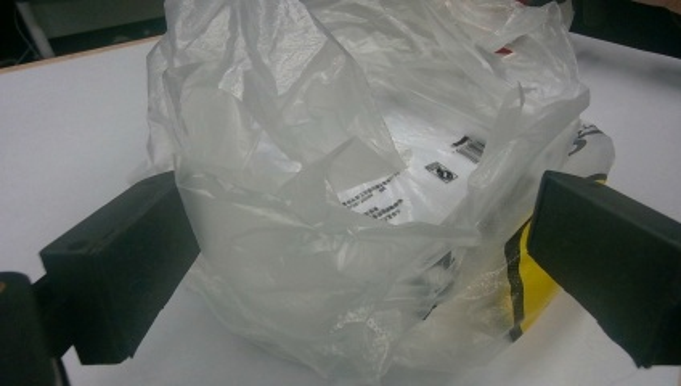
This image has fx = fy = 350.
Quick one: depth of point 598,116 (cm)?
approximately 35.9 cm

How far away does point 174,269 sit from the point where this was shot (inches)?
approximately 3.0 in

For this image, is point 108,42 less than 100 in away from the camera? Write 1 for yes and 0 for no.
1

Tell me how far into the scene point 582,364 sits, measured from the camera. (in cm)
approximately 16.7 cm

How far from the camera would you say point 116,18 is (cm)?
approximately 143.8 cm

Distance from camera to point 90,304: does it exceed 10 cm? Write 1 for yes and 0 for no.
0

